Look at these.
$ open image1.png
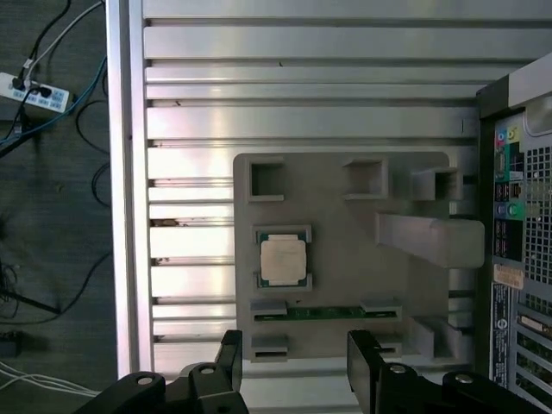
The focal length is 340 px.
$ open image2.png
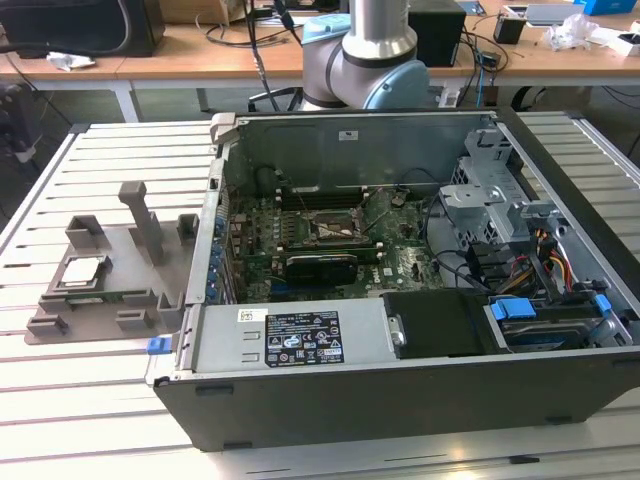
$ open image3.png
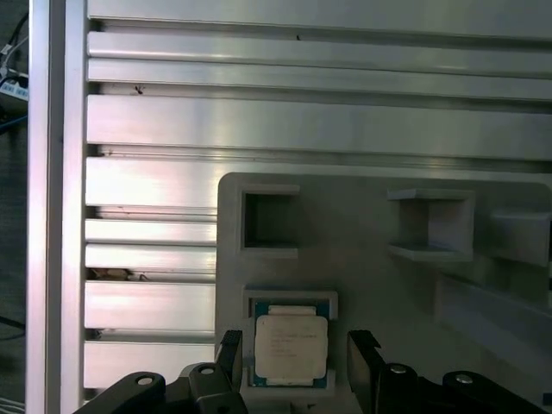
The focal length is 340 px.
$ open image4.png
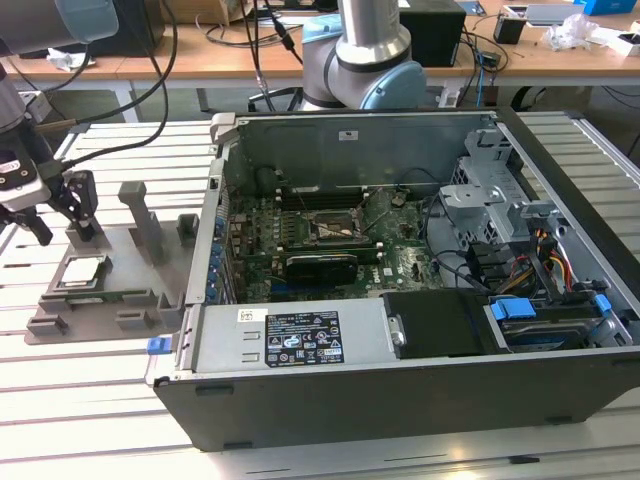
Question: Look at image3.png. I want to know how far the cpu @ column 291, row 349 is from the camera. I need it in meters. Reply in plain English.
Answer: Close to 0.202 m.

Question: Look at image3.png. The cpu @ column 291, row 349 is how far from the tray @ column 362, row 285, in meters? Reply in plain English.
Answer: Just about 0.060 m.

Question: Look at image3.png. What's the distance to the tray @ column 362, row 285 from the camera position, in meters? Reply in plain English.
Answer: About 0.218 m.

